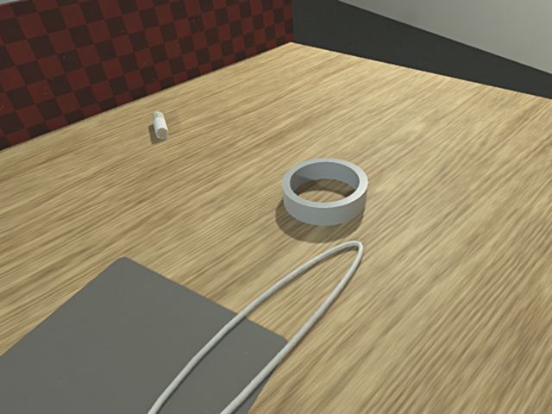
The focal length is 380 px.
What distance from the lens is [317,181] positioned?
17.83 inches

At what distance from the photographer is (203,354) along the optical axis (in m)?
0.287

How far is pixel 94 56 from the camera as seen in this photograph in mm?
632

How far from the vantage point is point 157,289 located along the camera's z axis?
0.346m

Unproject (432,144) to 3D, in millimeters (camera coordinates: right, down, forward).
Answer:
(204, -82, 492)

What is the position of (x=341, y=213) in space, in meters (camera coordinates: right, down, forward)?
(0.067, 0.007, 0.383)

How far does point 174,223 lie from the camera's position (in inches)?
16.42

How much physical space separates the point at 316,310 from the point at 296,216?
11.7 centimetres

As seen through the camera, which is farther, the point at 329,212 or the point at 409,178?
the point at 409,178

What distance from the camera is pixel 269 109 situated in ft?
2.045

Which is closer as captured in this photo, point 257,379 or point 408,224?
point 257,379

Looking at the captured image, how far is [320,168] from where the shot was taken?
44.7cm

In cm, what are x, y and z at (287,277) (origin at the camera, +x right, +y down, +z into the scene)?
(1.0, 6.3, 33.6)

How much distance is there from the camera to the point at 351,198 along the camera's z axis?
1.258 ft

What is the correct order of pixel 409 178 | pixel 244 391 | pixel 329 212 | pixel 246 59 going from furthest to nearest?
1. pixel 246 59
2. pixel 409 178
3. pixel 329 212
4. pixel 244 391

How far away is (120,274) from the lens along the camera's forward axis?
36.4 cm

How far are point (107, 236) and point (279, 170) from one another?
0.705 feet

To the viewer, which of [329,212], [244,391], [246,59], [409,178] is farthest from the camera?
[246,59]

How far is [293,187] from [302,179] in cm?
1.7

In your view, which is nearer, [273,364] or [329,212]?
[273,364]

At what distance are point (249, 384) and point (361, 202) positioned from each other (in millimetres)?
212

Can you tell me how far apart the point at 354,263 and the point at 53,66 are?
56.7 cm

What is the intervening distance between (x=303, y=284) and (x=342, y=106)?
0.364 m
